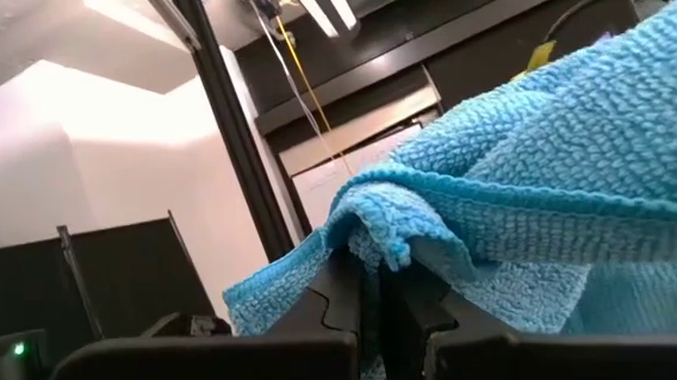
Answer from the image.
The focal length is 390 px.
I need to know which of the surface at column 28, row 291 and the surface at column 73, row 114 is farther from the camera.
Answer: surface at column 73, row 114
Need the farther of the surface at column 309, row 54 and the surface at column 89, row 31 from the camera.
Answer: surface at column 309, row 54
Out of the surface at column 428, row 88 and the surface at column 167, row 242, which one is the farther away?
Answer: surface at column 428, row 88
